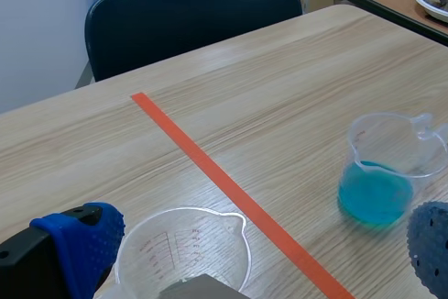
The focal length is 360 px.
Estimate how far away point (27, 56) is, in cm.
119.4
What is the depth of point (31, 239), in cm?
8.1
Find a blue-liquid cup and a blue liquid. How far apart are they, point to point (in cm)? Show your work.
Blue-liquid cup: at (396, 155), depth ≈ 39.6 cm
Blue liquid: at (376, 196), depth ≈ 35.3 cm
Offset across the image ≈ 6.1 cm
Depth offset = 39.6 - 35.3 = 4.3 cm
Straight-line distance = √(offset across the image² + depth offset²) = √(6.1² + 4.3²) = 7.5 cm
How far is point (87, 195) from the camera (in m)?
0.398
